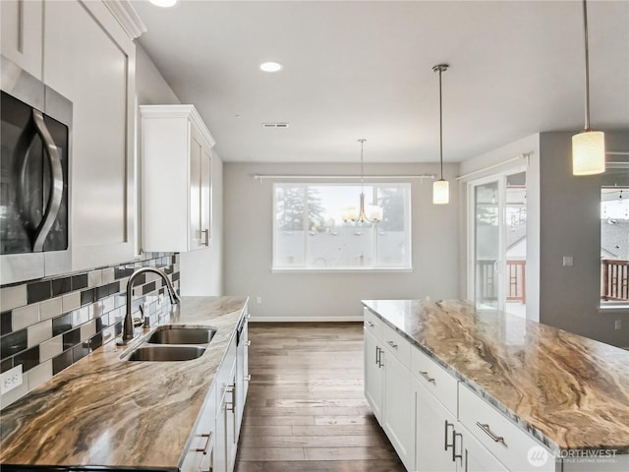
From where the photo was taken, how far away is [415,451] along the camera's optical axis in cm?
206

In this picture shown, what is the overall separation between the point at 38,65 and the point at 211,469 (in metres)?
1.40

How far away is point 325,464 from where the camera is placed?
2479mm

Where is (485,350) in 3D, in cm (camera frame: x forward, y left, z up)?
(186, -81, -54)

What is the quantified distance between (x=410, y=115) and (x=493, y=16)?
1824 millimetres

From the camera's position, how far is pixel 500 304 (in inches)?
227

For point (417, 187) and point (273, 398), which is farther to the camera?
point (417, 187)

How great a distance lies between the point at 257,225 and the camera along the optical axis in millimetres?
6523

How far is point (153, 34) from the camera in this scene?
2.38 meters

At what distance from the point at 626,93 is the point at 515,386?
3.42m

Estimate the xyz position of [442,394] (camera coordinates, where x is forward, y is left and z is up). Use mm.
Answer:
(1733, -567, -702)

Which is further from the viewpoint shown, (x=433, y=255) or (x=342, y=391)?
(x=433, y=255)

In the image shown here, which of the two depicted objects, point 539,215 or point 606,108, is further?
point 539,215

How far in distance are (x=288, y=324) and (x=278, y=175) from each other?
2.46m

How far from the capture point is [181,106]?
2426mm

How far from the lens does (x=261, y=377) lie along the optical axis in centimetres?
397

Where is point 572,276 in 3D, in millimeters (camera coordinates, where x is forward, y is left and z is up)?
(4828, -3177, -502)

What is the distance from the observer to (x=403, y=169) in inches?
263

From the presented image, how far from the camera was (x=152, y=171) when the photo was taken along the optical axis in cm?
248

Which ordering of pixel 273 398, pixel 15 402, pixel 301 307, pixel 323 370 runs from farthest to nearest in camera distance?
1. pixel 301 307
2. pixel 323 370
3. pixel 273 398
4. pixel 15 402

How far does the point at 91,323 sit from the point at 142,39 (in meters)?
1.72

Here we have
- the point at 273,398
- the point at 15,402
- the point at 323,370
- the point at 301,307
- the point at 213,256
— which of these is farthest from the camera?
the point at 301,307

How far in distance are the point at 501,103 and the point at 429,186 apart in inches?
120
